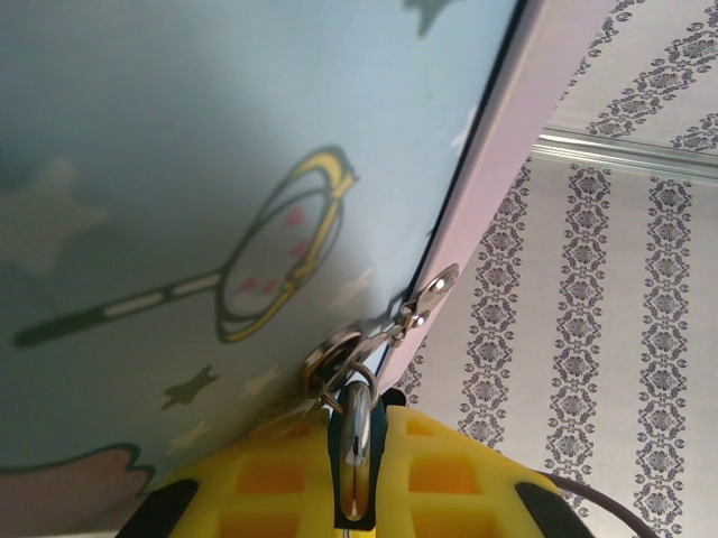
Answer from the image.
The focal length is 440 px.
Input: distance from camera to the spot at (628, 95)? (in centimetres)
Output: Roughly 60.6 centimetres
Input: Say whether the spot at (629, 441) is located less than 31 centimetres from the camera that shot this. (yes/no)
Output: No
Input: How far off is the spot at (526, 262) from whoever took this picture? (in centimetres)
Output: Roughly 70.8 centimetres
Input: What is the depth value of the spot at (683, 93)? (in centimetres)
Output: Roughly 58.3 centimetres
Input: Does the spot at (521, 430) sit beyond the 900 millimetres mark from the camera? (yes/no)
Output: No
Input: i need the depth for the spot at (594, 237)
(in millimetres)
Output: Roughly 713 millimetres
